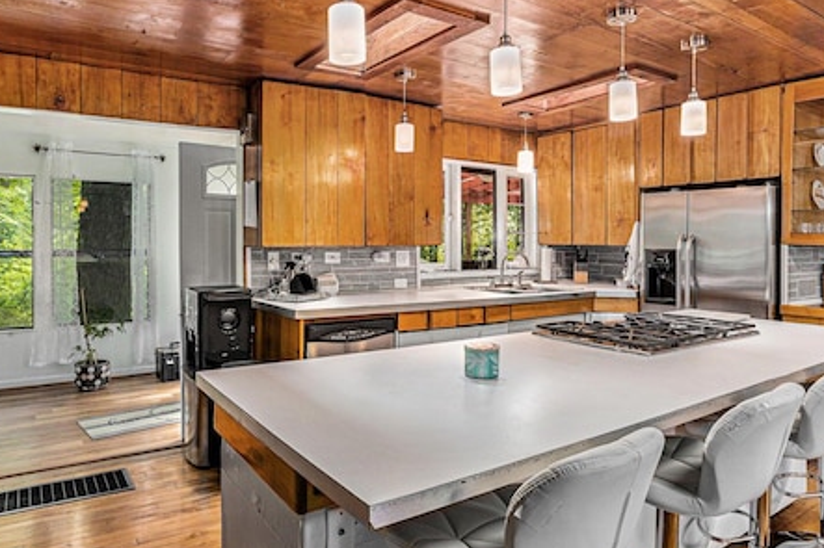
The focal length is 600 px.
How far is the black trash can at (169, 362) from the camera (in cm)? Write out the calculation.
Opposite edges: (170, 342), (171, 381)
Actual size ≈ 35.7 cm
Size in the image = √((171 - 170)² + (381 - 342)²) = 39 px
Depth = focal length × actual size / size in the image = 600 × 35.7 / 39 = 549.2 cm
